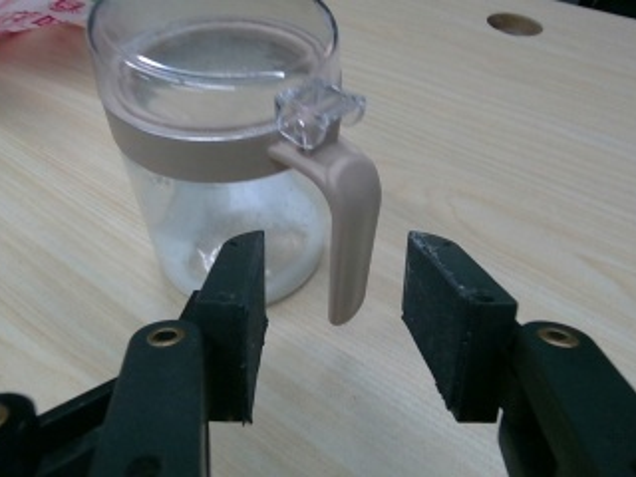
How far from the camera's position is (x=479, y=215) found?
237 mm

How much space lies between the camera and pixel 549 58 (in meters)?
0.360

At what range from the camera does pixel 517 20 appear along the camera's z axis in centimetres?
40.8

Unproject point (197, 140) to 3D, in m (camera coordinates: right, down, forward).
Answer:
(-0.036, -0.030, 0.128)

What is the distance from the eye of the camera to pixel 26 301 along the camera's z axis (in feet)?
0.606

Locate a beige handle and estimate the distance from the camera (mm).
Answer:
(352,229), 127 mm

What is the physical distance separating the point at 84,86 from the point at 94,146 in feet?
0.236

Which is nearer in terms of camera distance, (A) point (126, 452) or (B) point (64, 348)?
(A) point (126, 452)

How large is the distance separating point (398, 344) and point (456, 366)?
10.8 centimetres

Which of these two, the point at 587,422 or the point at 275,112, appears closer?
the point at 587,422

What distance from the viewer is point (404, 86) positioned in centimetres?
31.9

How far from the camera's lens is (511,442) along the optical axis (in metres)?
0.072

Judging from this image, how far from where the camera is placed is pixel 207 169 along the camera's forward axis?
0.442 ft

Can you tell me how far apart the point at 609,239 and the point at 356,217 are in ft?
0.580

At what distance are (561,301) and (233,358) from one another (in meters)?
0.182

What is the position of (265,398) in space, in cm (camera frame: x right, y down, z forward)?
(-2.0, 6.2, 16.5)

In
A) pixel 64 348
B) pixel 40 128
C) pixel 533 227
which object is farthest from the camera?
pixel 40 128

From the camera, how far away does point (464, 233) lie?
0.227 metres
